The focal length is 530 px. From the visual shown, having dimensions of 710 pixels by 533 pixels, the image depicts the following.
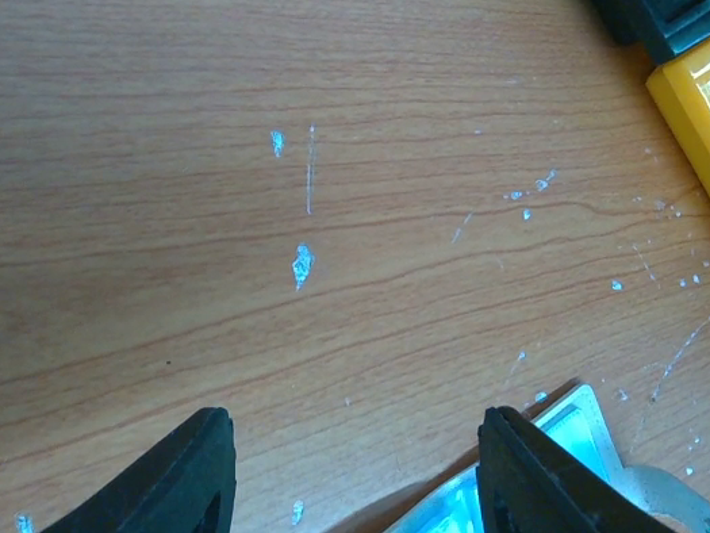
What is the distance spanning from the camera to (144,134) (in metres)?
0.143

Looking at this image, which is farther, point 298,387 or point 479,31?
point 479,31

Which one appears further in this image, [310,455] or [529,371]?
[529,371]

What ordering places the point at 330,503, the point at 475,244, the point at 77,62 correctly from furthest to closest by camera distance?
1. the point at 475,244
2. the point at 330,503
3. the point at 77,62

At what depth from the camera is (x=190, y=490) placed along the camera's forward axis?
7.6 cm

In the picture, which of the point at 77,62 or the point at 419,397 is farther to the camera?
the point at 419,397

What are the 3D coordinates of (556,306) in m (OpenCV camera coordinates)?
(0.081, 0.016, 0.215)

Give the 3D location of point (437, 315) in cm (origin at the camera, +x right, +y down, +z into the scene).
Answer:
(2.9, 1.7, 18.5)

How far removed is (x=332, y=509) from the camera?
0.158m

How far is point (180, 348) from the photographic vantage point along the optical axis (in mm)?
142

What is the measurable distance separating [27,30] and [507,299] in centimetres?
17.5

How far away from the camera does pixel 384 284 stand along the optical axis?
0.576ft

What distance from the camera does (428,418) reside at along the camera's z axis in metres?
0.178

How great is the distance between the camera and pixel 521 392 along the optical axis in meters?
0.200

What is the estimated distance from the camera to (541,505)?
0.230 feet

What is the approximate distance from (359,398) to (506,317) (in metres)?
0.069

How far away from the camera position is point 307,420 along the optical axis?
15.7cm

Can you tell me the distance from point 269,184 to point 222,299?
1.48 inches

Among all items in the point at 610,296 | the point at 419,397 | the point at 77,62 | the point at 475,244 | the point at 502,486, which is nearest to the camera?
the point at 502,486

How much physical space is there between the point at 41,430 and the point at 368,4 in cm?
16.6

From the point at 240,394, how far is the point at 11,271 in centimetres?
6.5

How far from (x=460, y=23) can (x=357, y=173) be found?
0.277ft

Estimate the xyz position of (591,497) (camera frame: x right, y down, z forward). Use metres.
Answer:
(0.028, 0.027, 0.063)
